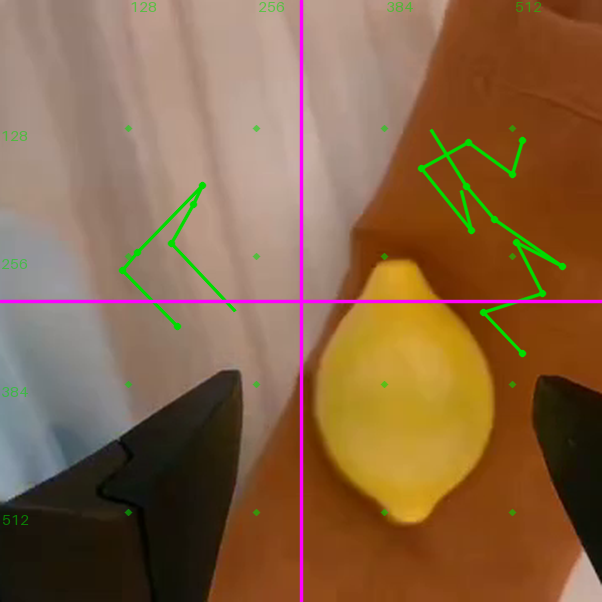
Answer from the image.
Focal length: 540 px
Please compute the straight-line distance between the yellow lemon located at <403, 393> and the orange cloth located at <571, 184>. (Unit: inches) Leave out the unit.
2.3
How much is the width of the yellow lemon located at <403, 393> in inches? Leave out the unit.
1.9
